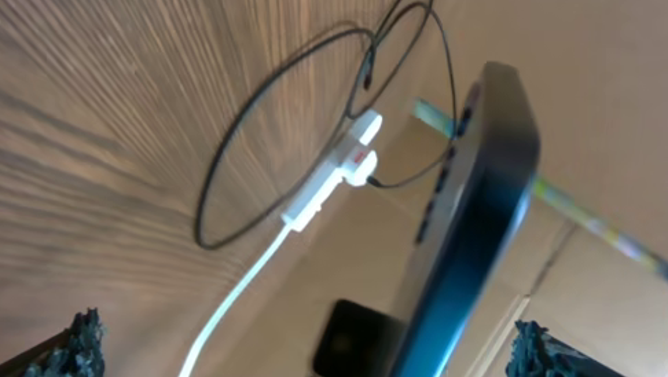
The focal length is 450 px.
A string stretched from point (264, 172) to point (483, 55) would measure 54.5 centimetres.
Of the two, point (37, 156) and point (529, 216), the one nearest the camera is point (37, 156).
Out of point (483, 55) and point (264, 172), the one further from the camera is point (483, 55).
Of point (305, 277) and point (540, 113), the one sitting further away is point (305, 277).
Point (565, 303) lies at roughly 99.6 centimetres from the camera.
